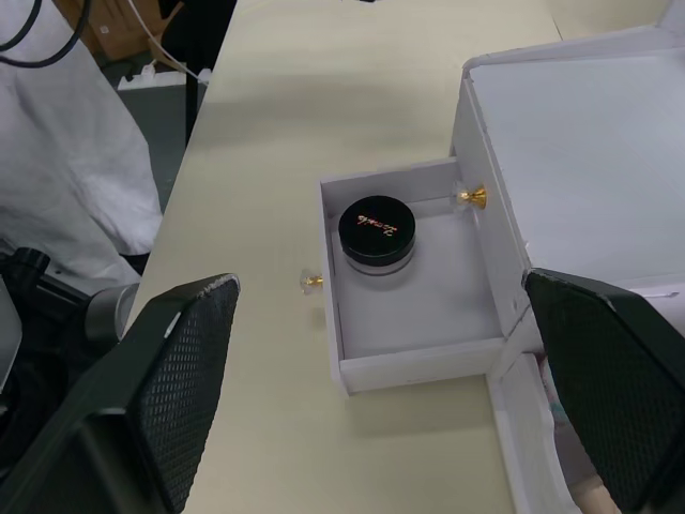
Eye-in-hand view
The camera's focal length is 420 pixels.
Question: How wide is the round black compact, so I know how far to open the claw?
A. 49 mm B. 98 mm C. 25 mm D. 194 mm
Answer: A. 49 mm

